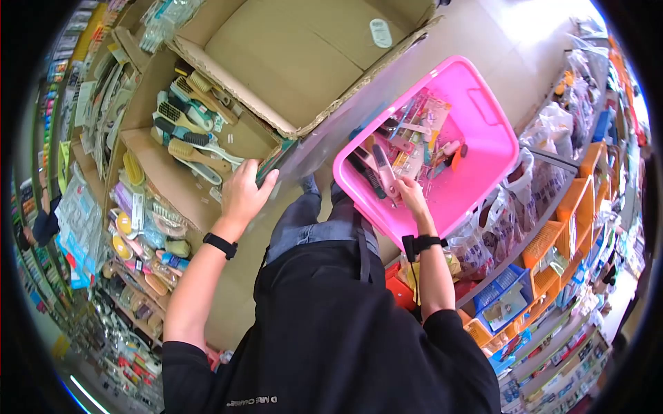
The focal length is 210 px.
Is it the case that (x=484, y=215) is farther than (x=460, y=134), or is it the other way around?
(x=484, y=215)

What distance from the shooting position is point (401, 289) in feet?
3.704

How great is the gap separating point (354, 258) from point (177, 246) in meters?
0.577

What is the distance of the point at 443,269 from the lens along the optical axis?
0.400m

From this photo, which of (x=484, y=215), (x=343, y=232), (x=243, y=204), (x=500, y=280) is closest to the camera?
(x=243, y=204)

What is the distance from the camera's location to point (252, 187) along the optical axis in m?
0.370

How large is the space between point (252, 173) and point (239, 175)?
0.027 metres

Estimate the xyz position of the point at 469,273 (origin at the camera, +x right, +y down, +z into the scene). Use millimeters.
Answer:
(882, 453, 1140)

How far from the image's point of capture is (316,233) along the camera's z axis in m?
0.582

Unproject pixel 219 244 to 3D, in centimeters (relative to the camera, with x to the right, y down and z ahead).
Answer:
(-20.3, 7.0, 33.1)

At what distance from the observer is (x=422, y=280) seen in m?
0.415

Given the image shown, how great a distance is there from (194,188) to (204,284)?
33.7 cm

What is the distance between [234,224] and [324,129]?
11.99 inches

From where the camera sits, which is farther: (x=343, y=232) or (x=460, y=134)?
(x=460, y=134)

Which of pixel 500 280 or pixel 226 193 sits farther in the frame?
pixel 500 280

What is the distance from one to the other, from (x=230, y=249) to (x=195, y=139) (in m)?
0.321

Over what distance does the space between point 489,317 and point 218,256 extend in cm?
120.3

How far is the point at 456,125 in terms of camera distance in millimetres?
728

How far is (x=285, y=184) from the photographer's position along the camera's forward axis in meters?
1.009

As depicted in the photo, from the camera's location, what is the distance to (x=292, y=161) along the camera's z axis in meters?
0.521

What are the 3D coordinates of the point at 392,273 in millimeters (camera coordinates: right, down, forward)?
(336, 410, 1173)

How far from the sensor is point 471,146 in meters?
0.724

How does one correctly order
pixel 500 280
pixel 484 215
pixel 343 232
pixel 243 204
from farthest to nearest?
pixel 484 215 → pixel 500 280 → pixel 343 232 → pixel 243 204
